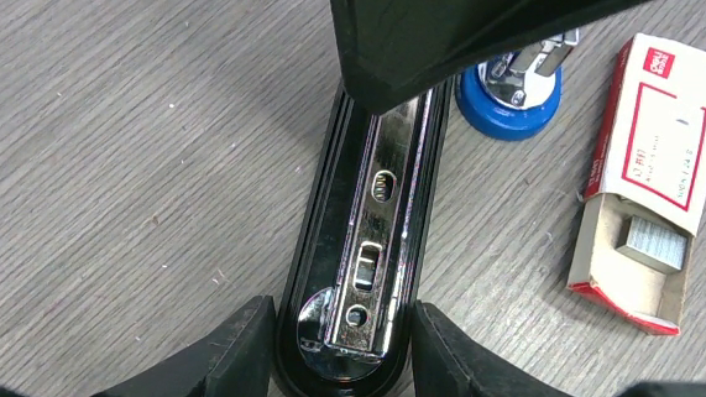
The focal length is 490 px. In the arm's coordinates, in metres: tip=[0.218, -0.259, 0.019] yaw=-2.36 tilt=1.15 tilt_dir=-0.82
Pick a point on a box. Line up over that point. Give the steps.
Box: pixel (660, 134)
Where the gripper would land: (339, 309)
Error right in the image ≈ 0.109 m
Error up in the image ≈ 0.061 m
Image right, in the arm's axes = (cos(yaw), sin(yaw)) = (cos(-2.36), sin(-2.36)) = (-0.710, -0.704)
Image up, in the arm's axes = (-sin(yaw), cos(yaw)) = (0.704, -0.710)
Move = error right × image right + error up × image up = 0.109 × (-0.710, -0.704) + 0.061 × (0.704, -0.710) = (-0.034, -0.120) m
Target = tip + move = (0.218, -0.259) + (-0.034, -0.120) = (0.184, -0.379) m
Distance to move = √((-0.034)² + (-0.120)²) = 0.125 m
Already lined up (within 0.02 m)? 0.125 ≥ 0.02, so no
